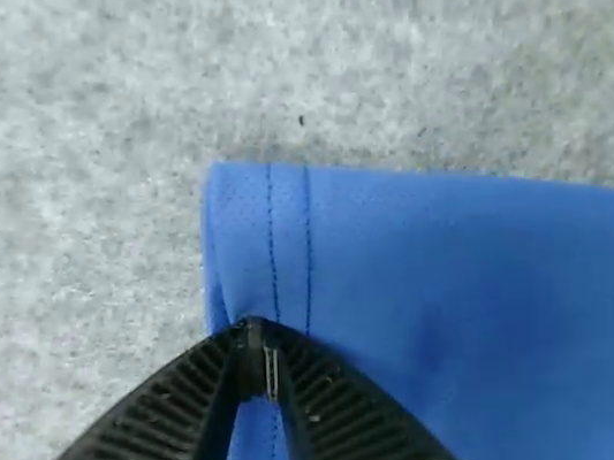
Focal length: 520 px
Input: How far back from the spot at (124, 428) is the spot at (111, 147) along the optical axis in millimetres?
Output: 21 mm
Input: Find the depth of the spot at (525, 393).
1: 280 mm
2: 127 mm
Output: 2
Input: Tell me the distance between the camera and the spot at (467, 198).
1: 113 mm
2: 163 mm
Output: 1
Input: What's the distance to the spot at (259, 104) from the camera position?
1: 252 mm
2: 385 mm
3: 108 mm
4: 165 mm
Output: 3
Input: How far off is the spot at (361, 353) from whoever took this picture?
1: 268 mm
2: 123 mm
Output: 2
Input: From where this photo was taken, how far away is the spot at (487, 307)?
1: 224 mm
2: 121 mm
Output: 2
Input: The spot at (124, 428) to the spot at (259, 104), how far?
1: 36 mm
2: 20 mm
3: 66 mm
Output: 3
